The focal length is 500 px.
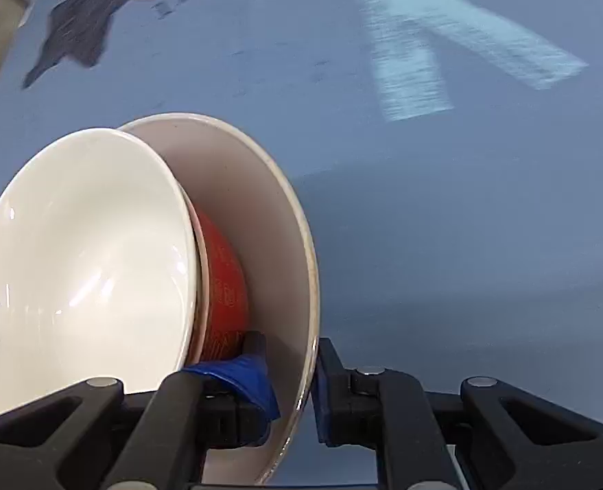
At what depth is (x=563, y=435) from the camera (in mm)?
71

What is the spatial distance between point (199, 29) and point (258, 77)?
100 mm

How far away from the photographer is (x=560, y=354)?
0.643 ft

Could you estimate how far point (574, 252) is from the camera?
207 millimetres

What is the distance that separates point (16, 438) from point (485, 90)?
0.861 ft

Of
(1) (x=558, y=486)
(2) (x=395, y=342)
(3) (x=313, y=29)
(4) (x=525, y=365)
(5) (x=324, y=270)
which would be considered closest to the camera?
(1) (x=558, y=486)

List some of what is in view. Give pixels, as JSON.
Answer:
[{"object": "red bowl", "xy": [222, 296]}, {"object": "plate", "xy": [280, 248]}]

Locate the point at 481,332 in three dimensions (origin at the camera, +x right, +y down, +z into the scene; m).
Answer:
(0.080, 0.039, 0.215)

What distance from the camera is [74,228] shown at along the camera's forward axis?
15.9 cm

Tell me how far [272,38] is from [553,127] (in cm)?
20.8

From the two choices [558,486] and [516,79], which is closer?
[558,486]

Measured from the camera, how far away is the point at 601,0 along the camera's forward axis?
0.784 feet

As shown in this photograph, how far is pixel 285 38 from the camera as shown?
339 millimetres

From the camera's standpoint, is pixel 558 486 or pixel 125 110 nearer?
pixel 558 486

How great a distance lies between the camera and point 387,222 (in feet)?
0.838

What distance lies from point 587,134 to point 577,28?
7.2 centimetres

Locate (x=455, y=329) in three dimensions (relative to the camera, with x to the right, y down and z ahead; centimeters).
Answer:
(6.9, 3.8, 22.1)

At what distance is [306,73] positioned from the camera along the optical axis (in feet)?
1.041
